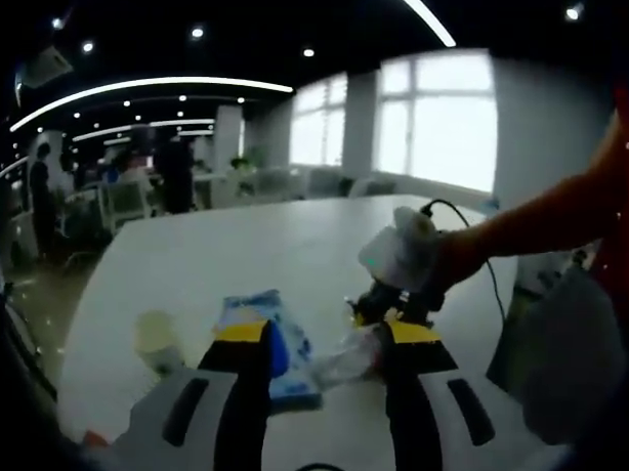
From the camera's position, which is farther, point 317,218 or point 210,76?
point 210,76

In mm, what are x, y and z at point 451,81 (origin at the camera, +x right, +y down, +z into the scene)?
(1619, -1857, 1730)

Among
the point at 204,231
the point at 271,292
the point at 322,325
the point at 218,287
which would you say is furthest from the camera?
the point at 204,231

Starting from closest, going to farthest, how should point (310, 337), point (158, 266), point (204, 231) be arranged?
point (310, 337)
point (158, 266)
point (204, 231)

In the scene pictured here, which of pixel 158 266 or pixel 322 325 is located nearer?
pixel 322 325

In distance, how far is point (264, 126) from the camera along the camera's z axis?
5.498m

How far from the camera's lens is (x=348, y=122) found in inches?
125.66

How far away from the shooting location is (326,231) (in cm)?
79.6

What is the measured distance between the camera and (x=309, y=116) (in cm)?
397.2

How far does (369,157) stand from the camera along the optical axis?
3004mm

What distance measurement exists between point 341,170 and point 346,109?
1.076 metres

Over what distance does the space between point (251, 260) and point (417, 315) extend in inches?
16.91

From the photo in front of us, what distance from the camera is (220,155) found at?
5251 mm

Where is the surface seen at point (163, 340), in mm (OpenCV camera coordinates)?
(-162, 111, 170)

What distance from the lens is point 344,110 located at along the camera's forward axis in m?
3.199

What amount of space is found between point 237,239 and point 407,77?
9.973 ft

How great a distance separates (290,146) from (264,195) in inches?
101.33

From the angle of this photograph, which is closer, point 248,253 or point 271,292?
point 271,292

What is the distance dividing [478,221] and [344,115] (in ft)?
9.470

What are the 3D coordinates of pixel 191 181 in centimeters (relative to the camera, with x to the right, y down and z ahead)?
(-158.7, -67.5, 240.8)

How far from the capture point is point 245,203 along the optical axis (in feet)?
9.031

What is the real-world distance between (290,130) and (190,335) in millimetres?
5031

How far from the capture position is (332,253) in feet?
2.024
